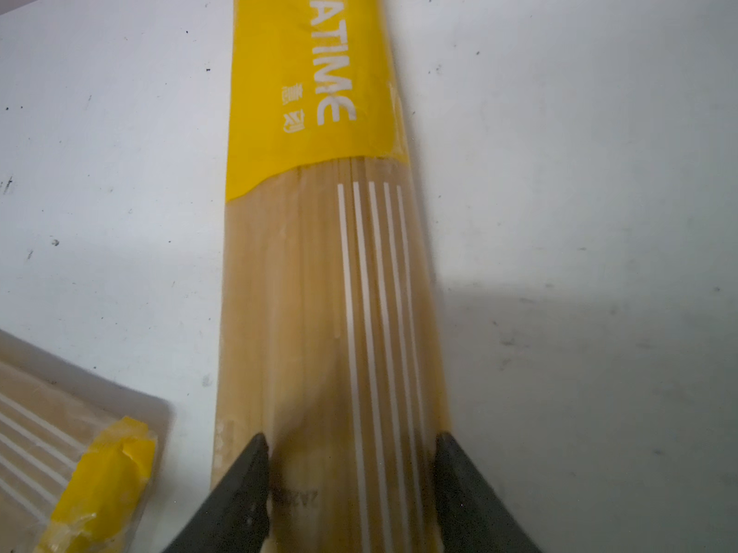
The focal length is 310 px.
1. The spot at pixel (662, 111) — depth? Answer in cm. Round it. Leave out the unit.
11
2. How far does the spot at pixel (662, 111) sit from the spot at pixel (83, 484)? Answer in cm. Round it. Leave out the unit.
24
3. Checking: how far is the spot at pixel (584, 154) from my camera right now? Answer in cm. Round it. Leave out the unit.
11
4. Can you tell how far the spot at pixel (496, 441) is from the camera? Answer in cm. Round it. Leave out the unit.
10
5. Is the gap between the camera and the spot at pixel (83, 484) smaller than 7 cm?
No
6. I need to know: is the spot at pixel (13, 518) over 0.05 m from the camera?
Yes
